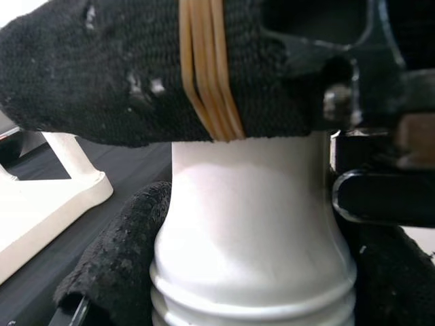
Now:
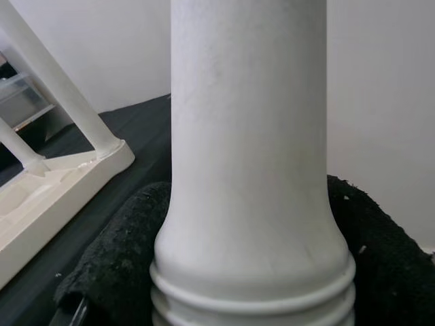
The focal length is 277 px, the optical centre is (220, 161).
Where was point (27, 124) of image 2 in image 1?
[2, 138]
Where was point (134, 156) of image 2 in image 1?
[113, 190]
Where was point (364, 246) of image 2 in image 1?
on the gripper
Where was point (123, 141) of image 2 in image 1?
[102, 174]
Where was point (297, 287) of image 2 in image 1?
moved
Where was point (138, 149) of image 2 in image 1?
[117, 182]
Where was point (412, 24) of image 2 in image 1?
hidden
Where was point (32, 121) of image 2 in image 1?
[9, 136]
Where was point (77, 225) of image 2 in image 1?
[41, 263]
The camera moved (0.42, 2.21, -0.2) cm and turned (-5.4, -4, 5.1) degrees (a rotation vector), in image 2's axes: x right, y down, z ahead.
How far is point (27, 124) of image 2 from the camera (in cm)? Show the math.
In image 1: (2, 138)
Lens distortion: small
Without the rotation = (2, 138) rotated by (5.4, 4, -5.1) degrees = (28, 131)
Parallax in y = 131 - 124 = 7 px, too small to triangulate
Depth by eye ≈ 80.7 cm
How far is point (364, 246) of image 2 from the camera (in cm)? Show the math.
In image 1: it moves with the camera, so can't triangulate
Depth by eye ≈ 6.0 cm
